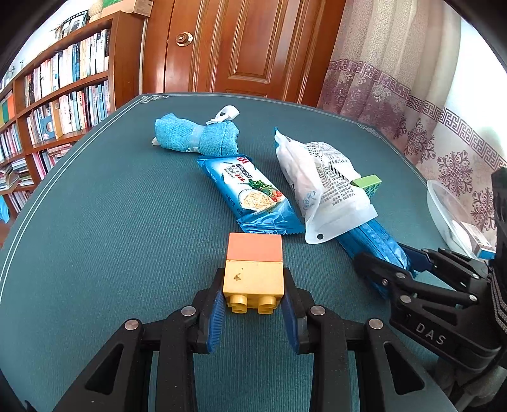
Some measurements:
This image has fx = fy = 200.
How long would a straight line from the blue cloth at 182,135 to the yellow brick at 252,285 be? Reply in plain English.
Taking depth into account, the blue cloth at 182,135 and the yellow brick at 252,285 are 18.7 centimeters apart.
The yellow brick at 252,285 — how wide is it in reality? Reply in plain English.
Measured across, the yellow brick at 252,285 comes to 3.1 centimeters.
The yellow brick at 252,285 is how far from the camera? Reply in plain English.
The camera sees the yellow brick at 252,285 at a depth of 9.6 centimeters.
